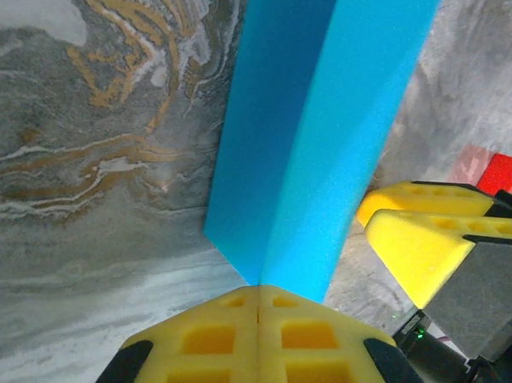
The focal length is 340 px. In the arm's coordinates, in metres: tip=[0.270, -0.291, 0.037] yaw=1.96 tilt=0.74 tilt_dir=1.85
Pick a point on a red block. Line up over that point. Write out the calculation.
Red block: pixel (502, 173)
Where the gripper would land: (203, 258)
Gap right in the picture ~ 0.356 m
Gap up in the picture ~ -0.096 m (measured parallel to the ground, though from here the point appears above the landing spot)
Picture right, in the arm's axes = (cos(yaw), sin(yaw)) = (cos(1.96), sin(1.96)) = (-0.379, 0.925)
Picture up, in the arm's axes = (-sin(yaw), cos(yaw)) = (-0.925, -0.379)
Move = gap right * picture right + gap up * picture up = 0.356 * (-0.379, 0.925) + (-0.096) * (-0.925, -0.379) = (-0.046, 0.366) m
Target = tip + move = (0.270, -0.291) + (-0.046, 0.366) = (0.224, 0.075) m
Distance to move = sqrt((-0.046)**2 + 0.366**2) = 0.369 m
Lined up before the move (within 0.02 m)? 0.369 >= 0.02, so no
